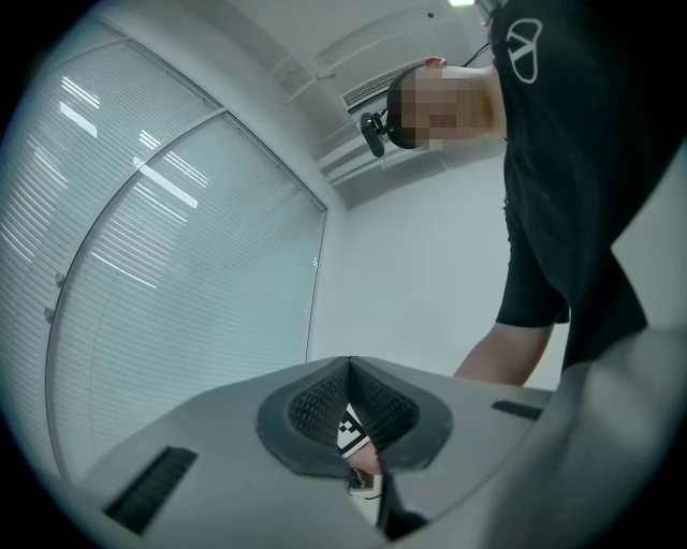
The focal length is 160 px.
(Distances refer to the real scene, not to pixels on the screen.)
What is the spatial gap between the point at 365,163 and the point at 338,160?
0.886 feet

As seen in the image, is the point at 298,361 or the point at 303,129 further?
the point at 303,129

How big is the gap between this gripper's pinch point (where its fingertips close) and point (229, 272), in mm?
736

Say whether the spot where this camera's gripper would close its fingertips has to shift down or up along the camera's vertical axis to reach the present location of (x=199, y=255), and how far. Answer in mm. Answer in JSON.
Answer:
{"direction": "up", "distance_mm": 135}

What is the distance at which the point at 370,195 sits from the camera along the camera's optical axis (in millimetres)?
1506

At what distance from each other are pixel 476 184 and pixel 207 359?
1.87 meters

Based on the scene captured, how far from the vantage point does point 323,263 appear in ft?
3.80

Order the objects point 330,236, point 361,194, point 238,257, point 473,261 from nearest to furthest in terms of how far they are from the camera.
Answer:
point 238,257 → point 473,261 → point 330,236 → point 361,194

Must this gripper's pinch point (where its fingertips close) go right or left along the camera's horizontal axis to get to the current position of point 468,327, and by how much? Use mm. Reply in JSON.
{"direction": "right", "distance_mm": 631}

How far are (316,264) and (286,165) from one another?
0.79m

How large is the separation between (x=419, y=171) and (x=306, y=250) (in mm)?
1270

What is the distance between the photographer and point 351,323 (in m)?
1.10

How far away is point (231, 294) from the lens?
62.0cm

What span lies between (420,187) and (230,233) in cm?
141.6

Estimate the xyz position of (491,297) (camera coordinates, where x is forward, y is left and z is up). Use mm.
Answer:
(673, -768, -115)

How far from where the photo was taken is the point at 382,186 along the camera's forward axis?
147.0cm

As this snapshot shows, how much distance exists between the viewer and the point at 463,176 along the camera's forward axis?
100.2cm

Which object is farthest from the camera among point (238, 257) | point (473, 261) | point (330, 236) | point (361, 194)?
point (361, 194)

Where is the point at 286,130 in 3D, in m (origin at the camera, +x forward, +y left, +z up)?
(1.080, 0.506, 1.269)

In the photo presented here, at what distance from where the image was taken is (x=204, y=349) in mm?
474

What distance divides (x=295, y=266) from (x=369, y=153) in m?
1.13

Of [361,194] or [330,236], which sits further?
[361,194]

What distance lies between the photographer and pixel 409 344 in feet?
2.72

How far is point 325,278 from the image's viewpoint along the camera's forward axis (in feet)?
3.75

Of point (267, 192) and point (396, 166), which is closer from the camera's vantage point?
point (267, 192)

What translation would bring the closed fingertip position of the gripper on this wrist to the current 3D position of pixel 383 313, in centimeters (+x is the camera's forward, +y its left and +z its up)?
(88.1, -24.1, -18.8)

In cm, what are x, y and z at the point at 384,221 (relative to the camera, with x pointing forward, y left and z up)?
(128.0, -33.5, 45.1)
